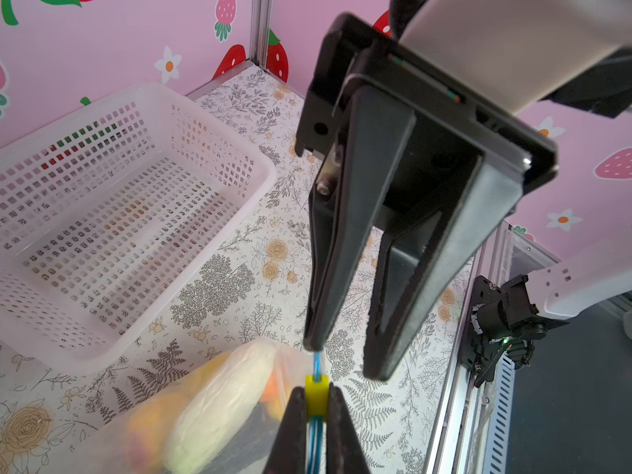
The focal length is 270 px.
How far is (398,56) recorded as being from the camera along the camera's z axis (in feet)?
0.31

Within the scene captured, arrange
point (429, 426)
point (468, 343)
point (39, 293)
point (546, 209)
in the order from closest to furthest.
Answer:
point (39, 293)
point (429, 426)
point (468, 343)
point (546, 209)

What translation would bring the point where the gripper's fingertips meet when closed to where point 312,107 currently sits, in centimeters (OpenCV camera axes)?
(-0.2, -11.0, 3.2)

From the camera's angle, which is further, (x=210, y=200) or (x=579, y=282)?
(x=210, y=200)

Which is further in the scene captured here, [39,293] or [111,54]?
[111,54]

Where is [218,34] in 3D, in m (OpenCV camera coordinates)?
(-0.218, -0.421, 0.613)

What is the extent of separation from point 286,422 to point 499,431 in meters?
0.55

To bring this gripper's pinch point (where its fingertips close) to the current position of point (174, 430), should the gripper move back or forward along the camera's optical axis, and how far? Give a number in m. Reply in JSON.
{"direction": "forward", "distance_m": 0.136}

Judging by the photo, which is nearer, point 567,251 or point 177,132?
point 177,132

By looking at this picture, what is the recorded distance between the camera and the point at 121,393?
1.092ft

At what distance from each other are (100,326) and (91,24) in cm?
40.7

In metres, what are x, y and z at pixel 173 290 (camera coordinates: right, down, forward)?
(-0.165, 0.058, 0.305)

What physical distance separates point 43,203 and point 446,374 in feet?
2.23

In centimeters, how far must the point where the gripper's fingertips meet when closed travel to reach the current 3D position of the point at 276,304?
35.6

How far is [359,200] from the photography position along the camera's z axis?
0.09m

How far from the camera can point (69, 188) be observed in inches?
15.71

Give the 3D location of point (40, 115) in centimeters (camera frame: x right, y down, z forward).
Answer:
(-40.9, -16.9, 40.6)

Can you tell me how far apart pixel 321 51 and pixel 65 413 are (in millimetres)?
450

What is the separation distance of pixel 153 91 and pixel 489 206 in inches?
20.50

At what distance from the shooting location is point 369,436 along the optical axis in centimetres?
38.6

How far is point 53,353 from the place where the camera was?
0.826 ft

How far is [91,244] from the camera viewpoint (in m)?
0.40

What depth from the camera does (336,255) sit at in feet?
0.28

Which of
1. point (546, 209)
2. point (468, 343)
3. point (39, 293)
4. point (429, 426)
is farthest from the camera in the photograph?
point (546, 209)

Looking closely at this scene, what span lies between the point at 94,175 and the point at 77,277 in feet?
0.50

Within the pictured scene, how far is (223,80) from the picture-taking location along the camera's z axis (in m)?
0.67

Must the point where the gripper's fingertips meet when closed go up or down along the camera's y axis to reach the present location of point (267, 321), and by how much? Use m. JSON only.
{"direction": "down", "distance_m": 0.073}
